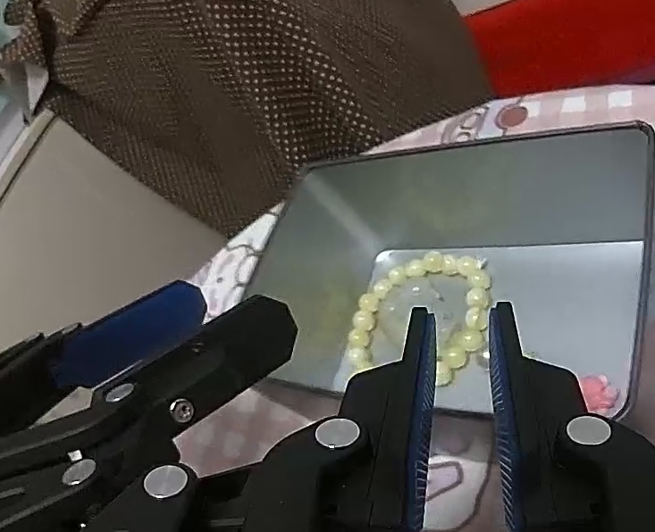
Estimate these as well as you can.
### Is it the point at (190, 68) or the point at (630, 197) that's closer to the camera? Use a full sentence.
Between the point at (190, 68) and the point at (630, 197), the one that comes first in depth is the point at (630, 197).

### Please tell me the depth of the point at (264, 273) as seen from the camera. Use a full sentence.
The point at (264, 273) lies at roughly 0.217 metres from the camera.

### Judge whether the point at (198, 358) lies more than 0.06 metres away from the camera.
yes

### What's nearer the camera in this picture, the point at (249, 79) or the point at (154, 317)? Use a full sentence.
Comparing how far the point at (249, 79) and the point at (154, 317) are from the camera, the nearer is the point at (154, 317).

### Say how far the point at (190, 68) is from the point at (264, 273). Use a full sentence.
A string stretched from the point at (190, 68) to the point at (264, 273) would measure 0.612 metres.

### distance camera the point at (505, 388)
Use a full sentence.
In camera coordinates, the point at (505, 388) has a depth of 0.090 metres.

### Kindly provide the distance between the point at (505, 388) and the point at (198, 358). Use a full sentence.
The direct distance between the point at (505, 388) and the point at (198, 358) works out to 0.070 metres.

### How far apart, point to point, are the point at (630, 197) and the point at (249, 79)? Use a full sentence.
Measured in 3D, the distance from the point at (630, 197) to the point at (249, 79) is 0.605 metres.

